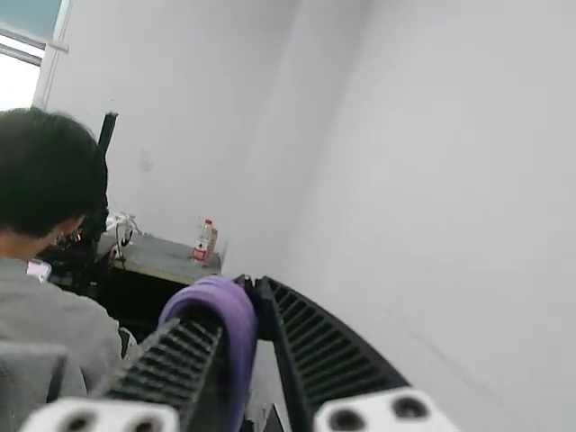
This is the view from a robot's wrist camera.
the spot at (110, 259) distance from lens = 5 feet.
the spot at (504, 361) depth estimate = 2 feet.
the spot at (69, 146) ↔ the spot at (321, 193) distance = 4 feet.
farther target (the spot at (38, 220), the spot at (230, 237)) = The spot at (230, 237).
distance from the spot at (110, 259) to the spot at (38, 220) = 3 feet.
